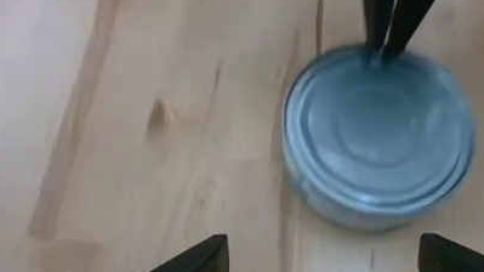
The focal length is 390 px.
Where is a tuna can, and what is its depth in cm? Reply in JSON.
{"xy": [377, 120], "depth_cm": 17.3}
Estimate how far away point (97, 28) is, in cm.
22.5
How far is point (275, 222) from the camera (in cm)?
18.9
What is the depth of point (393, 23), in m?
0.173
